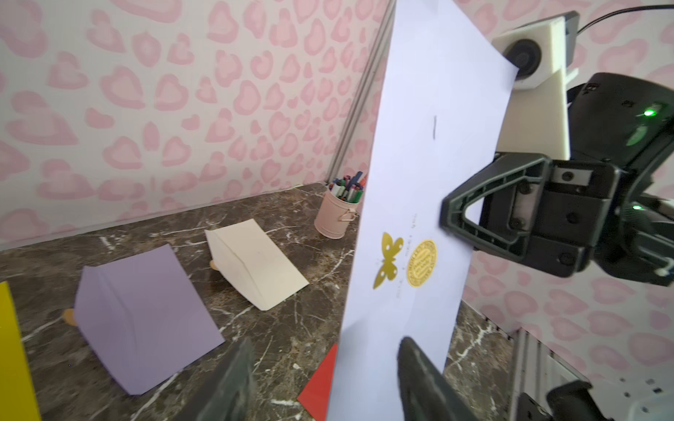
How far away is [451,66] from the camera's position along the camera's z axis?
117 mm

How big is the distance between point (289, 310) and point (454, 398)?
43.5 centimetres

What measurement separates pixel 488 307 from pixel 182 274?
80.1cm

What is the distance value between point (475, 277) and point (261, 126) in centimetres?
72.8

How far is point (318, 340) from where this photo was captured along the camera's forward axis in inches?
17.29

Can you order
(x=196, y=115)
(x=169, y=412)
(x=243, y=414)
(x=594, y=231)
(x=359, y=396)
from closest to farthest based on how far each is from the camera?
1. (x=243, y=414)
2. (x=359, y=396)
3. (x=594, y=231)
4. (x=169, y=412)
5. (x=196, y=115)

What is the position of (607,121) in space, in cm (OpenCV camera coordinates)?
(20.5, -6.3, 19.8)

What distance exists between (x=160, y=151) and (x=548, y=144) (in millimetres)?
590

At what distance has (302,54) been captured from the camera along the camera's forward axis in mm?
601

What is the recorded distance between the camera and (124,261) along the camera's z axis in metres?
0.408

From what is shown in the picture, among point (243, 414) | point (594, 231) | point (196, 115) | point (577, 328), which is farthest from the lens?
point (577, 328)

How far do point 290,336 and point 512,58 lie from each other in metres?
0.441

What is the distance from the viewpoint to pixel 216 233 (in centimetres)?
53.5

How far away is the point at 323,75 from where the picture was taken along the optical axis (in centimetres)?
68.5

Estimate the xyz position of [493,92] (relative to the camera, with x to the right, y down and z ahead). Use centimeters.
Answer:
(9.0, -6.4, 14.7)

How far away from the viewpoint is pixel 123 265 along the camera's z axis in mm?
402

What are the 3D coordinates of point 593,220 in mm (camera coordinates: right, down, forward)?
(152, 6, 154)

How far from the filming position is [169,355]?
335 mm

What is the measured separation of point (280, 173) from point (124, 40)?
1.497 ft

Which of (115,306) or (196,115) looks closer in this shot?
(115,306)

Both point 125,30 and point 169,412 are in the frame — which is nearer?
point 169,412

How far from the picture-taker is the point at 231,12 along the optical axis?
443mm
